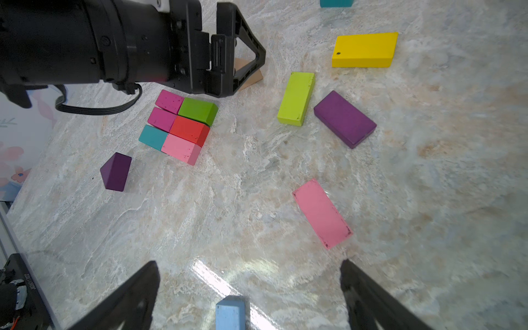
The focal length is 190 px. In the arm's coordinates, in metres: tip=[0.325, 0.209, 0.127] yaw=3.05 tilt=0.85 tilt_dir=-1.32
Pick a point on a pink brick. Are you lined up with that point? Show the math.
Pink brick: pixel (332, 230)
Spot straight below the gripper: (291, 250)
Error right in the picture ≈ 0.042 m
Error up in the picture ≈ 0.019 m
Picture right, in the arm's axes = (cos(yaw), sin(yaw)) = (cos(3.05), sin(3.05)) = (-0.996, 0.091)
Picture up, in the arm's axes = (-sin(yaw), cos(yaw)) = (-0.091, -0.996)
Move = error right * picture right + error up * picture up = 0.042 * (-0.996, 0.091) + 0.019 * (-0.091, -0.996) = (-0.044, -0.015) m
Target = tip + move = (0.325, 0.209) + (-0.044, -0.015) = (0.281, 0.194) m
Length of the move = sqrt((-0.044)^2 + (-0.015)^2) = 0.046 m
Lined up (within 0.02 m)? 0.046 >= 0.02, so no
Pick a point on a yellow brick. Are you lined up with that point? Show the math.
Yellow brick: pixel (362, 51)
Spot straight below the gripper: (291, 250)
Error right in the picture ≈ 0.093 m
Error up in the picture ≈ 0.198 m
Picture right, in the arm's axes = (cos(yaw), sin(yaw)) = (cos(3.05), sin(3.05)) = (-0.996, 0.091)
Picture up, in the arm's axes = (-sin(yaw), cos(yaw)) = (-0.091, -0.996)
Move = error right * picture right + error up * picture up = 0.093 * (-0.996, 0.091) + 0.198 * (-0.091, -0.996) = (-0.111, -0.189) m
Target = tip + move = (0.325, 0.209) + (-0.111, -0.189) = (0.214, 0.020) m
Length of the move = sqrt((-0.111)^2 + (-0.189)^2) = 0.219 m
Lined up (within 0.02 m)? 0.219 >= 0.02, so no
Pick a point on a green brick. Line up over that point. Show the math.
Green brick: pixel (294, 106)
Spot straight below the gripper: (291, 250)
Error right in the picture ≈ 0.014 m
Error up in the picture ≈ 0.151 m
Picture right, in the arm's axes = (cos(yaw), sin(yaw)) = (cos(3.05), sin(3.05)) = (-0.996, 0.091)
Picture up, in the arm's axes = (-sin(yaw), cos(yaw)) = (-0.091, -0.996)
Move = error right * picture right + error up * picture up = 0.014 * (-0.996, 0.091) + 0.151 * (-0.091, -0.996) = (-0.028, -0.149) m
Target = tip + move = (0.325, 0.209) + (-0.028, -0.149) = (0.297, 0.060) m
Length of the move = sqrt((-0.028)^2 + (-0.149)^2) = 0.152 m
Lined up before the move (within 0.02 m)? 0.152 >= 0.02, so no
